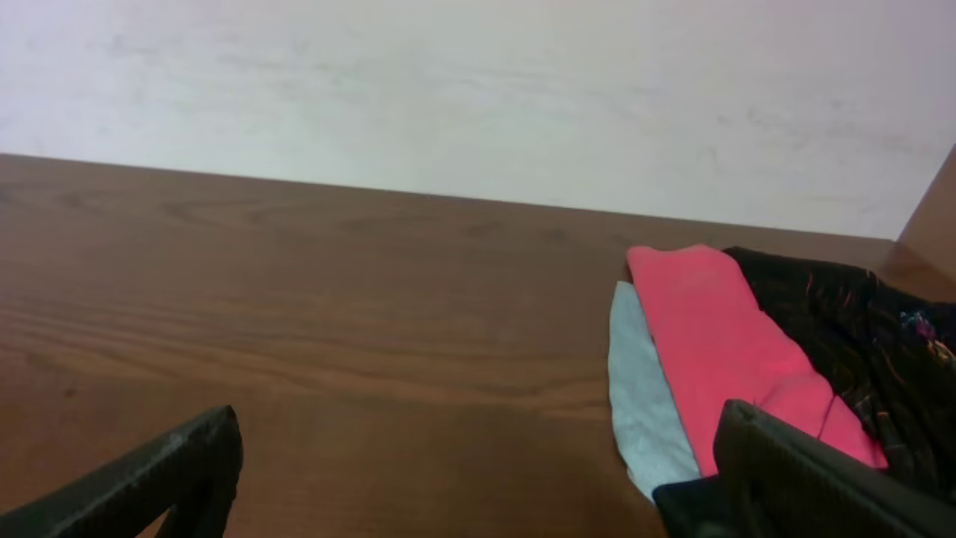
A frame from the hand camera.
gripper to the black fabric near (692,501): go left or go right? right
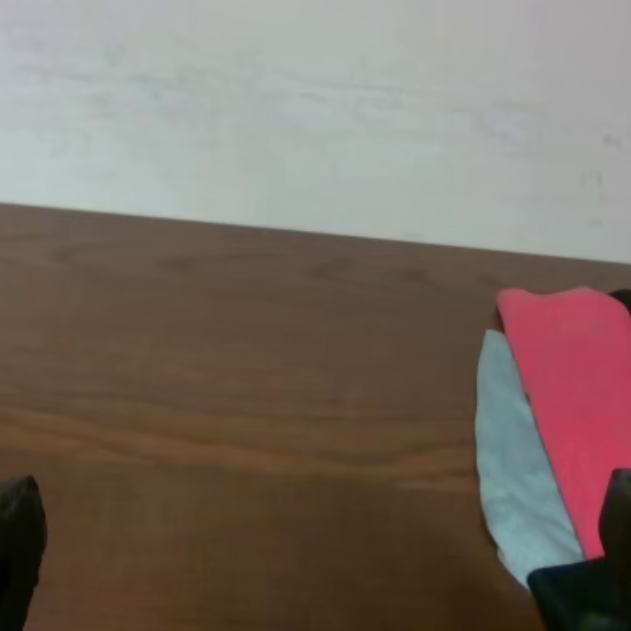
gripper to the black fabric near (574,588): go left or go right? right
